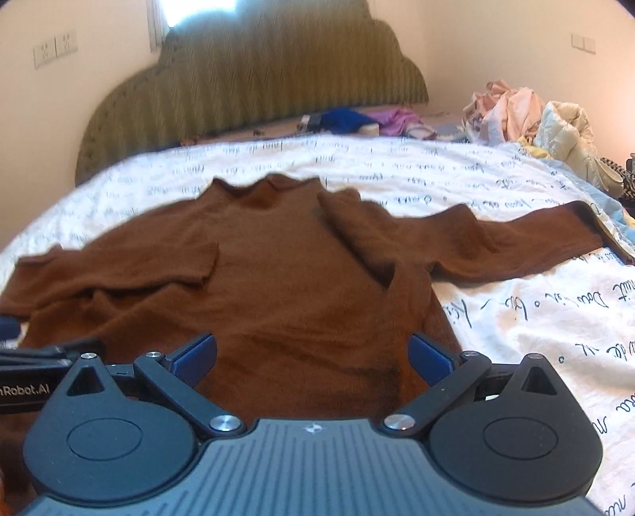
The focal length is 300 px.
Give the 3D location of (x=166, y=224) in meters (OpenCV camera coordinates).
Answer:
(-0.184, -0.052, 0.338)

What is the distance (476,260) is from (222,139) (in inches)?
37.24

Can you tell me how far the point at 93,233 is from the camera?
1.099 ft

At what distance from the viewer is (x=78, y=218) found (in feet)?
1.194

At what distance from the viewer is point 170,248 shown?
28.1 centimetres

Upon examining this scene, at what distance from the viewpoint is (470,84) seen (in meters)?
1.513

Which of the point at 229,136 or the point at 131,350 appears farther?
the point at 229,136

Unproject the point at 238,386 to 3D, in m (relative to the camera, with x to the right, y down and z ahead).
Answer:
(-0.045, 0.072, 0.164)

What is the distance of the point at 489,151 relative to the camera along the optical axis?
47.3 cm

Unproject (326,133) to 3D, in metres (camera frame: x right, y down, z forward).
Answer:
(0.045, -0.439, 0.911)

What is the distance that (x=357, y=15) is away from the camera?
112.4cm

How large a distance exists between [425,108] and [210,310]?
189.8 centimetres

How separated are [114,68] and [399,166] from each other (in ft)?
3.231

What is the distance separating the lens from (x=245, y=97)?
101.6 cm

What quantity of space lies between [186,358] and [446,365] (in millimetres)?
92

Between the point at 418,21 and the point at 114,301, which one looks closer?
the point at 114,301

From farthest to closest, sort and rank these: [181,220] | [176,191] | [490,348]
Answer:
[176,191] > [181,220] > [490,348]

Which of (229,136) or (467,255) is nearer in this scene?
(467,255)

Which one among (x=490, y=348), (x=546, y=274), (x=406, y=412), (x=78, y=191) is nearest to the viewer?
(x=406, y=412)

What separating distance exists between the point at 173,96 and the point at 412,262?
3.348ft

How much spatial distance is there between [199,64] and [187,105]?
0.537 ft

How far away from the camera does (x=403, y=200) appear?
1.172 ft

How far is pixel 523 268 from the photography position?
22.7 cm
